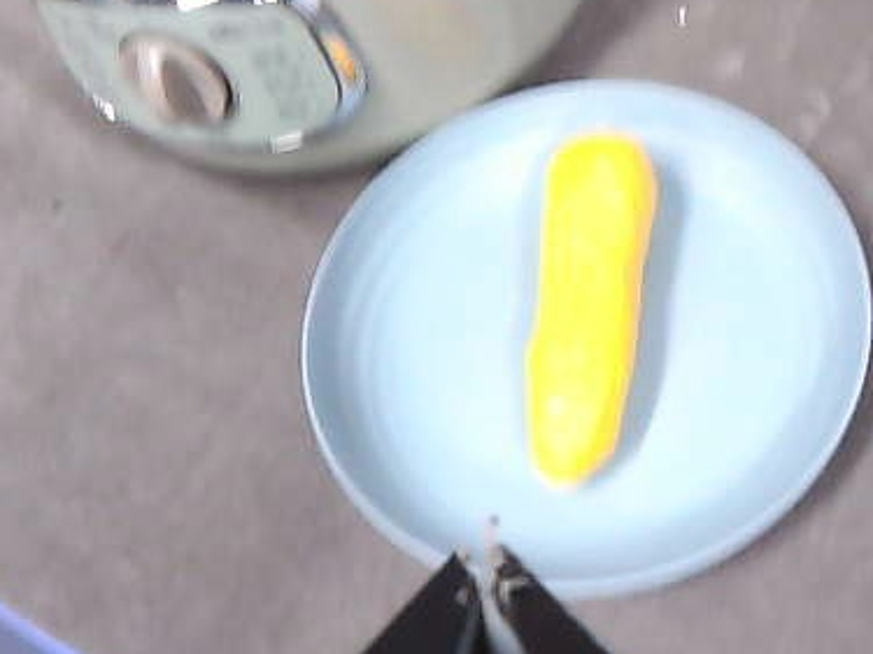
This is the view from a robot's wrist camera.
How far should the jaws open to grab the yellow corn?
A) 2.0 in B) 1.4 in
B) 1.4 in
Give me the longest visible dimension of the yellow corn.
A) 33.1 in B) 17.8 in C) 5.2 in D) 9.6 in
C) 5.2 in
Compute the depth of the light-blue plate in camera coordinates.
A) 14.9 in B) 1.8 in C) 7.4 in D) 3.7 in
A) 14.9 in
